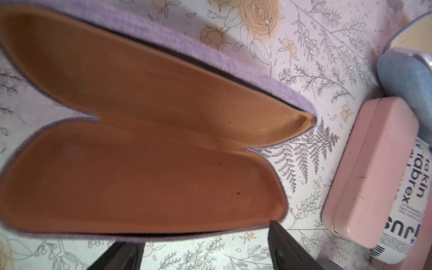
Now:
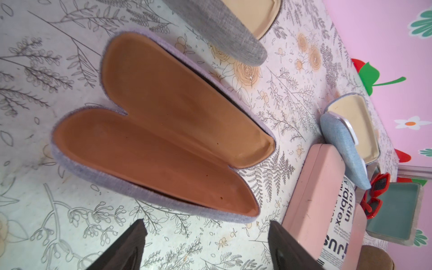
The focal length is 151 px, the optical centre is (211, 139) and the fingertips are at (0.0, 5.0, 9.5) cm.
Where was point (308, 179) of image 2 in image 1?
[360, 149]
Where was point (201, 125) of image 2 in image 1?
[201, 106]
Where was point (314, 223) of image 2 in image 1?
[370, 204]
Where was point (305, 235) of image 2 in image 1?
[358, 221]
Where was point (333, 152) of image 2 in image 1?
[400, 108]
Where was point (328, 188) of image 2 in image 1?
[391, 158]
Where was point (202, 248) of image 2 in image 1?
[224, 244]
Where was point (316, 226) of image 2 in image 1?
[372, 208]
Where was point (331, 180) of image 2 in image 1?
[397, 146]
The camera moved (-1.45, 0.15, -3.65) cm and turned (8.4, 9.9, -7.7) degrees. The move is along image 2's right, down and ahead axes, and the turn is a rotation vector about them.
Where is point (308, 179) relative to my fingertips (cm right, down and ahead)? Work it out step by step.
Same point in image 1: (360, 149)
Lens distortion: small
With the camera's turn undone = (360, 149) rotated by (-8.4, -9.9, 7.7) degrees = (315, 185)
Shift in x = 315 - 308 = 7 px, too small to triangulate
Estimated depth: about 23.4 cm
Right of the camera: about 15.1 cm
Down from the camera: about 5.8 cm
Offset = (right, down, depth) - fingertips = (15.1, 5.8, 23.4) - (0.0, 5.0, 9.5) = (15.1, 0.8, 13.9) cm
Between the fingers? no
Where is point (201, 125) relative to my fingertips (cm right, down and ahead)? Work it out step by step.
Same point in image 1: (201, 106)
Lens distortion: small
With the camera's turn undone = (201, 106) rotated by (-8.4, -9.9, 7.7) degrees = (178, 125)
Shift in x = 178 - 201 = -23 px
Pixels from centre = 178 - 211 = -33 px
Depth = (focal length * move right - pixels from centre * move ahead) / shift = (151 * (-1.45) - (-33) * (-3.65)) / (-23) = (-218.95 - 120.45) / (-23) = -339.4 / (-23) = 14.8 cm
Right of the camera: about -1.0 cm
Down from the camera: about -1.2 cm
Offset = (right, down, depth) - fingertips = (-1.0, -1.2, 14.8) - (0.0, 5.0, 9.5) = (-1.0, -6.2, 5.3) cm
Between the fingers? no
